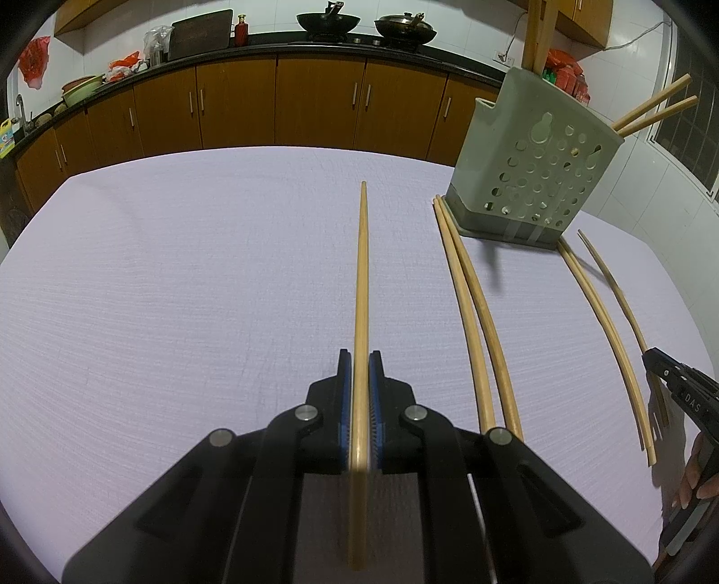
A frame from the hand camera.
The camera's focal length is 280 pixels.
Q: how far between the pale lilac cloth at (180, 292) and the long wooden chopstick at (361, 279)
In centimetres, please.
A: 11.3 centimetres.
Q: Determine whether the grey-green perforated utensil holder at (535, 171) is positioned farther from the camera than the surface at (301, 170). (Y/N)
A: N.
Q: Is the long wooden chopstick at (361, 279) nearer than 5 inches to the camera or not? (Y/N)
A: N.
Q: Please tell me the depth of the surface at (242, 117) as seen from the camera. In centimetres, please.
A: 99.9 centimetres.
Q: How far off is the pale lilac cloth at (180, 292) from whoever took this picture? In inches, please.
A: 5.7 inches.
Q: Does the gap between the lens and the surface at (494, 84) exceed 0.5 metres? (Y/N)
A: Y.
